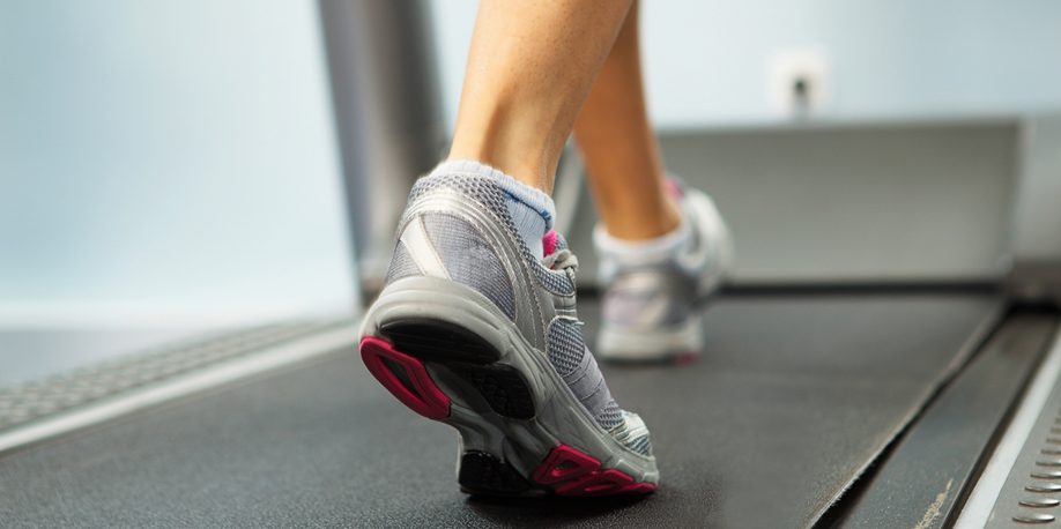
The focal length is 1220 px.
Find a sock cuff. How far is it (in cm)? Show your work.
Position in the image: (505, 186)
Opposite edges: (443, 162), (555, 210)
Apparent span = sqrt((555 - 443)^2 + (210 - 162)^2) = 122 px
Real span: about 8.0 cm
Depth = focal length * real span / apparent span = 1220 * 8.0 / 122 = 80.0 cm
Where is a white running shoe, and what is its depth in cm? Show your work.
Position in the image: (499, 350)
Opposite edges: (409, 198), (590, 493)
Apparent span = sqrt((590 - 409)^2 + (493 - 198)^2) = 346 px
Real span: about 22.2 cm
Depth = focal length * real span / apparent span = 1220 * 22.2 / 346 = 78.3 cm
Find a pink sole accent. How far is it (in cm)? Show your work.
Position in the image: (584, 475)
Opposite edges: (539, 466), (654, 489)
Apparent span = sqrt((654 - 539)^2 + (489 - 466)^2) = 117 px
Real span: about 8.1 cm
Depth = focal length * real span / apparent span = 1220 * 8.1 / 117 = 84.5 cm
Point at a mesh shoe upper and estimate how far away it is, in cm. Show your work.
Position in the image: (501, 274)
Opposite edges: (417, 181), (648, 452)
Apparent span = sqrt((648 - 417)^2 + (452 - 181)^2) = 356 px
Real span: about 22.8 cm
Depth = focal length * real span / apparent span = 1220 * 22.8 / 356 = 78.1 cm
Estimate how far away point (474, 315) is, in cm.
73.9
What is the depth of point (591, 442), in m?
0.819
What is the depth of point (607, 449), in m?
0.827
